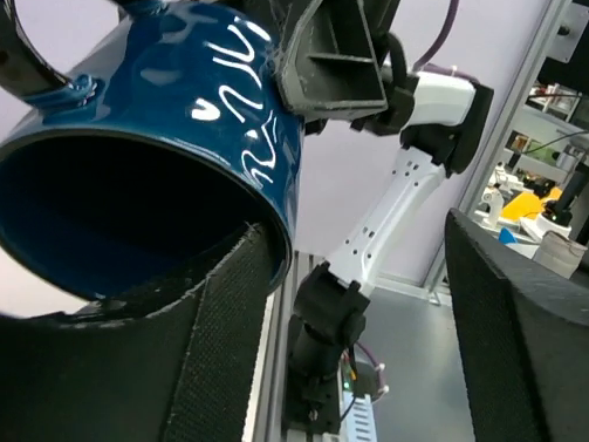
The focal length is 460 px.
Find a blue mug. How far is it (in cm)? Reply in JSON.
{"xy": [146, 154], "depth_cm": 18.0}
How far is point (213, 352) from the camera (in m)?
0.088
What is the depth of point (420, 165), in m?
0.590
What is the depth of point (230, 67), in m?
0.140
